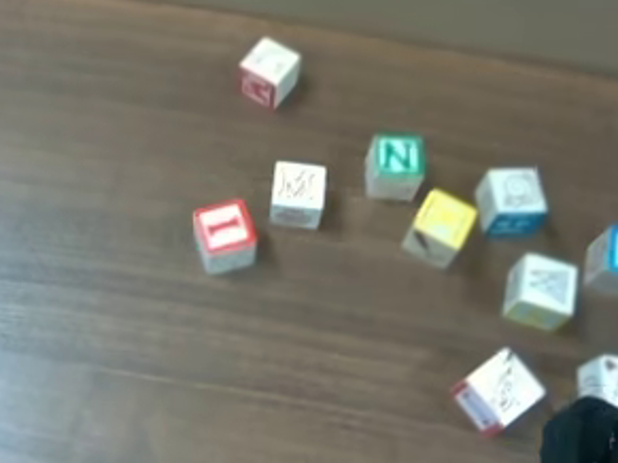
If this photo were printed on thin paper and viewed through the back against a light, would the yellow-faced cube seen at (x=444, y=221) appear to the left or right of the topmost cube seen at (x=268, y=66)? left
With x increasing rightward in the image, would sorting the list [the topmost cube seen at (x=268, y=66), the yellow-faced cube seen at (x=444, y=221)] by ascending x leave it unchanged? yes
